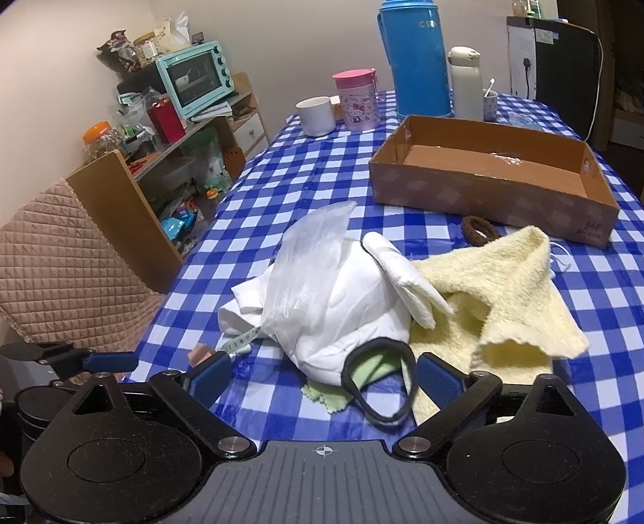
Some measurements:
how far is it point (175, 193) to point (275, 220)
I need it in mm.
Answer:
~920 mm
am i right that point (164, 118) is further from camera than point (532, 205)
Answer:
Yes
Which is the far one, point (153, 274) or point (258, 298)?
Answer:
Point (153, 274)
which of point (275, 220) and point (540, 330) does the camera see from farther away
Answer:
Point (275, 220)
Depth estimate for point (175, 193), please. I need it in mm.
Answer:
~1174 mm
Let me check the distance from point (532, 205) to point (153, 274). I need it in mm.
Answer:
~1081 mm
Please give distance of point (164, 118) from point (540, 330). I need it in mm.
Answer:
~1131 mm
